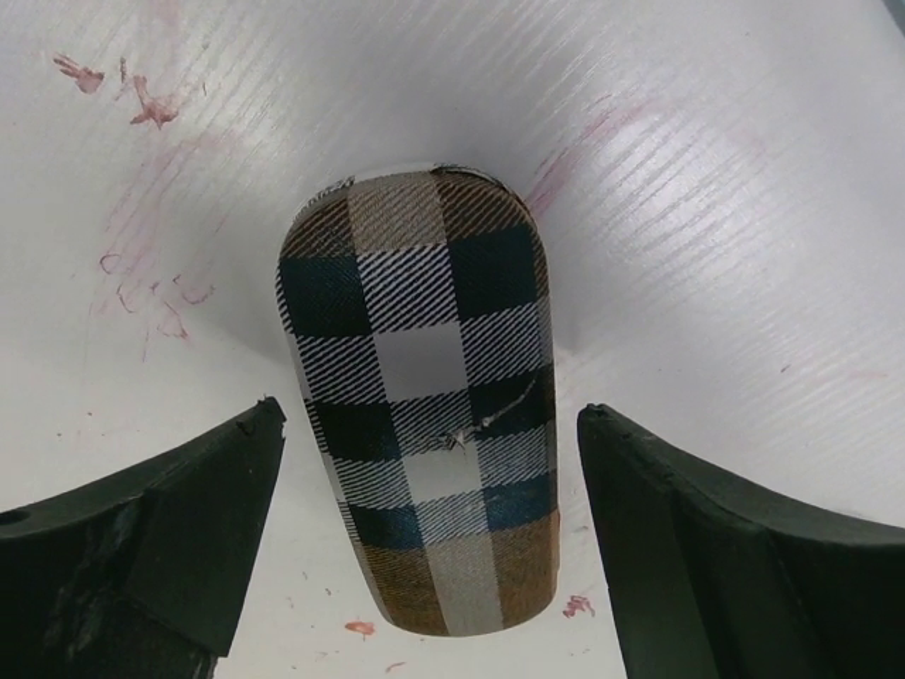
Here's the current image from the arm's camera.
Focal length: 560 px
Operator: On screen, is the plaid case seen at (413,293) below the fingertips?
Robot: no
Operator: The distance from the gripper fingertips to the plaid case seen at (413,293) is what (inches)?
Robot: 1.8 in
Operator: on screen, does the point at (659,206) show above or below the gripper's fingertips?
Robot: above
